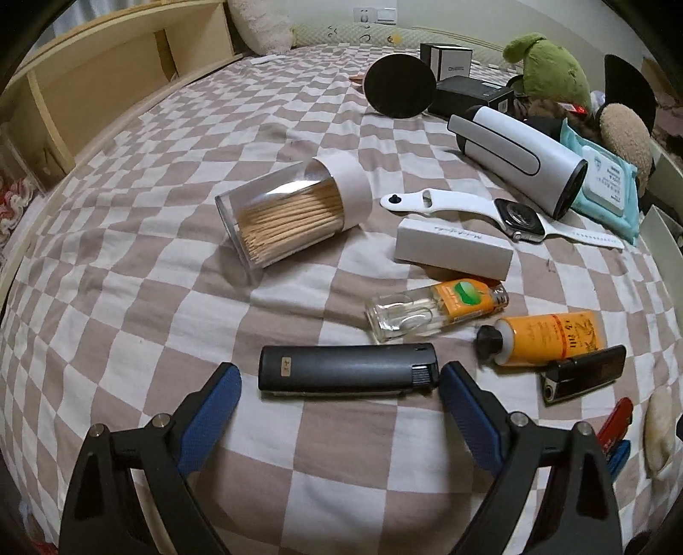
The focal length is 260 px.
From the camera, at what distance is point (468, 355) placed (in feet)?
0.38

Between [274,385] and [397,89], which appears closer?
[274,385]

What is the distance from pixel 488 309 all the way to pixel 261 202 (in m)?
0.14

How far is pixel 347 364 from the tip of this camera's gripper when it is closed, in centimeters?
2.5

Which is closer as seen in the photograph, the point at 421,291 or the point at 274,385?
the point at 274,385

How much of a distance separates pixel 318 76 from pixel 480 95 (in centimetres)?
32.2

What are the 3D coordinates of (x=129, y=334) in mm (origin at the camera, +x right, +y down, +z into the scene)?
(-122, 24, 115)

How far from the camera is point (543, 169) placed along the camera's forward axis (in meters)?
0.14

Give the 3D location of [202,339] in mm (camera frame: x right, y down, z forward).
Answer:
(-69, 23, 119)

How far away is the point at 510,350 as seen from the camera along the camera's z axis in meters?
0.10

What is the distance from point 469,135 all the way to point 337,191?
167 millimetres

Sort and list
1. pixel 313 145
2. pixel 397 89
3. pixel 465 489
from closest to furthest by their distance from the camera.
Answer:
pixel 465 489 < pixel 313 145 < pixel 397 89

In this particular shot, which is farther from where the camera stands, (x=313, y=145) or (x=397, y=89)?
(x=397, y=89)

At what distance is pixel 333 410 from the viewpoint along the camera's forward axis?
10.4cm

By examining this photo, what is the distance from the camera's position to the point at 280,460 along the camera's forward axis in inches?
3.58

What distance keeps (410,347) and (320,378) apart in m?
0.04

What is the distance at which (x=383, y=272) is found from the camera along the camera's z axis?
0.14 metres

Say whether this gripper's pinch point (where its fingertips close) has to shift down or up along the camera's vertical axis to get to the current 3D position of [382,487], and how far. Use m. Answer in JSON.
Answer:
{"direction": "down", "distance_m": 0.044}

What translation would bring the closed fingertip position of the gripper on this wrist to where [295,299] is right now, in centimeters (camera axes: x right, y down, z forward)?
(-2.2, -3.1, 0.2)

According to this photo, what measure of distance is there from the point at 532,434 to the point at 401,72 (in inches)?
14.17

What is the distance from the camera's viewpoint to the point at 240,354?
116 mm

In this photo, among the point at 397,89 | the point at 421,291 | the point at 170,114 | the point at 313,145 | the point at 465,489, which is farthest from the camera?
the point at 170,114

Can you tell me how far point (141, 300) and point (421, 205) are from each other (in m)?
0.20

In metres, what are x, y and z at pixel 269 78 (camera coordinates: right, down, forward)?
(-0.140, -0.431, 0.384)

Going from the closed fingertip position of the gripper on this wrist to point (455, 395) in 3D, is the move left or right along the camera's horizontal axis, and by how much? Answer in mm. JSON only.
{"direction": "right", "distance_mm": 47}

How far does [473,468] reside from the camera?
0.09 meters

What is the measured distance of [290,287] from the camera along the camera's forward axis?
13.8cm
